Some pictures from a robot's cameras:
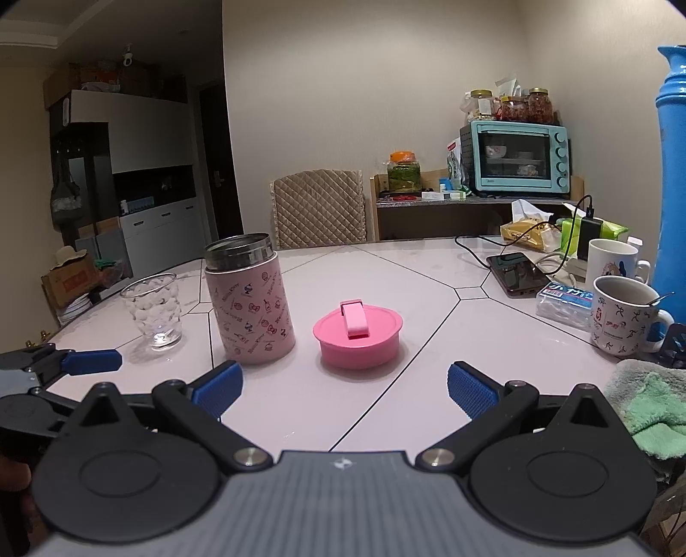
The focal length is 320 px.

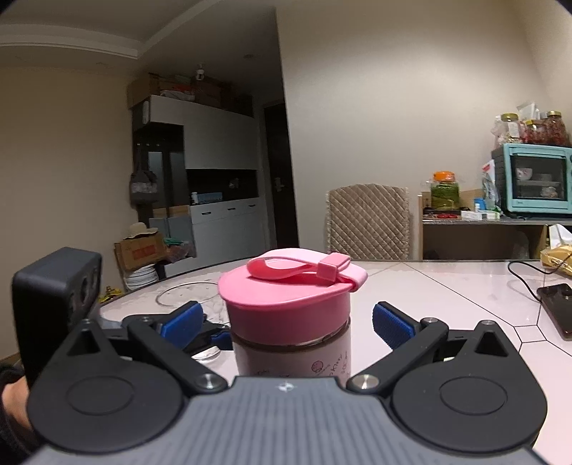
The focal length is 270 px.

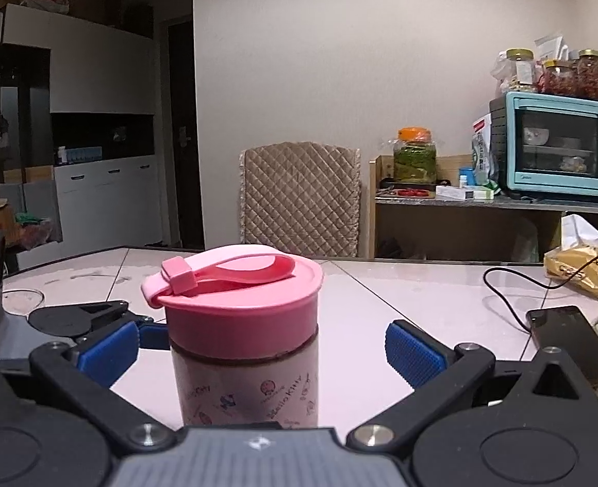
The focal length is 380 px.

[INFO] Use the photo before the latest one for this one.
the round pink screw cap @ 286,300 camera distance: 114 mm.
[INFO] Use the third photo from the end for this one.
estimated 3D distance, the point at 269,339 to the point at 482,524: 302 mm.
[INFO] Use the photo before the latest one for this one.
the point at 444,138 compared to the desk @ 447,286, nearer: The desk @ 447,286.
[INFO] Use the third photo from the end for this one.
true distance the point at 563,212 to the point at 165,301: 1371 mm.
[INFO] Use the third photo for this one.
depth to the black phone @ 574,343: 305 mm.
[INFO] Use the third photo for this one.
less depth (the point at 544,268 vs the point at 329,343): The point at 329,343.
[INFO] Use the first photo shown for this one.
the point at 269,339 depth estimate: 320 mm.
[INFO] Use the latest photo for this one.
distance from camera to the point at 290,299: 166 mm.
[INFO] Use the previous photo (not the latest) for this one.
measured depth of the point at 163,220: 2429 mm.
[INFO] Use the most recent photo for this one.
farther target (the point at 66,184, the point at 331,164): The point at 66,184.
